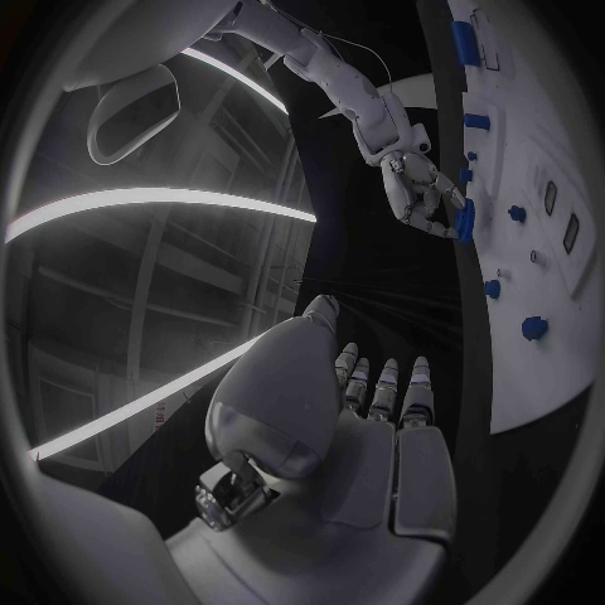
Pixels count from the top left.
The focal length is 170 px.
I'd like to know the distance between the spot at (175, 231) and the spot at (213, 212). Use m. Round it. 0.6
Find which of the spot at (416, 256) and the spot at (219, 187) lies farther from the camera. spot at (219, 187)
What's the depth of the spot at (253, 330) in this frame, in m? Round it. 2.3
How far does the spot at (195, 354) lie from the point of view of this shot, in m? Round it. 2.1
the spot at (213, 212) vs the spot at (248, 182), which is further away spot at (248, 182)
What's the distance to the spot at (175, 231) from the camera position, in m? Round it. 1.7
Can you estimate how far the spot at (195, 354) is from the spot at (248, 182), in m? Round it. 2.2
